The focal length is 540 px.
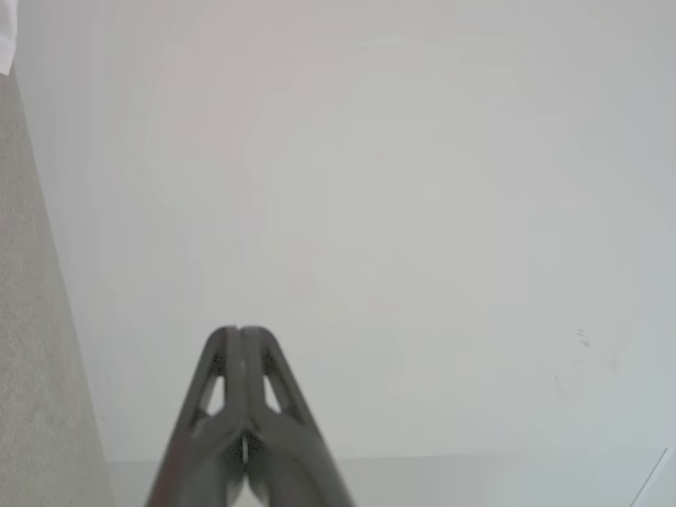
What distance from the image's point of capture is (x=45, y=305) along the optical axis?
0.357m

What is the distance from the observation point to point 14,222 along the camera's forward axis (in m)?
0.306

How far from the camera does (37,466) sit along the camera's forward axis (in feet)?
1.067

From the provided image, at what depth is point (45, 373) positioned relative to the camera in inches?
13.81
